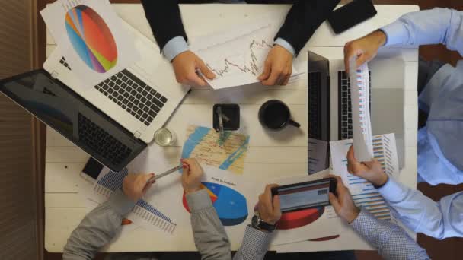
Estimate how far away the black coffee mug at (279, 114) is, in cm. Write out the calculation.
Endpoints: (260, 123), (299, 123)
Real span ≈ 12.3 cm
Apparent span = 299 - 260 = 39 px
Focal length ≈ 310 px
Depth = focal length × real span / apparent span = 310 × 12.3 / 39 = 97.8 cm
